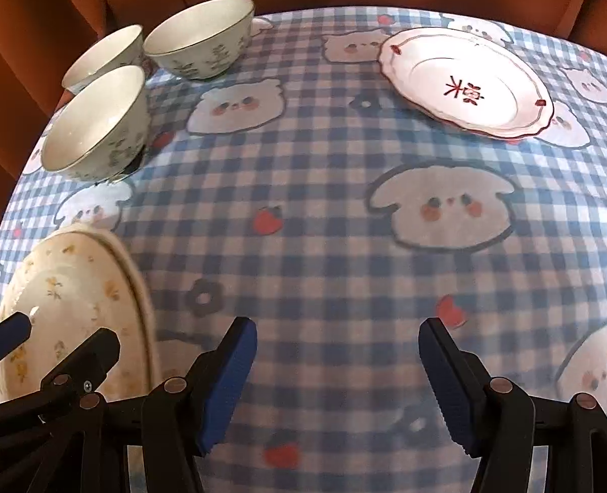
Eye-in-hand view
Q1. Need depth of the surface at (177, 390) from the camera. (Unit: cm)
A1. 7.5 cm.

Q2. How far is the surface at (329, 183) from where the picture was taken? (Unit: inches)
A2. 9.1 in.

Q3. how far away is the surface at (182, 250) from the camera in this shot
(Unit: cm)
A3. 22.6 cm.

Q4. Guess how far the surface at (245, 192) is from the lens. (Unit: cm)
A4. 23.9 cm.

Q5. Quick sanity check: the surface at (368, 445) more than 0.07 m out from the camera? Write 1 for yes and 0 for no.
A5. 1

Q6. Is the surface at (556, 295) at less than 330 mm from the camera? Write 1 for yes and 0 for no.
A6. 1

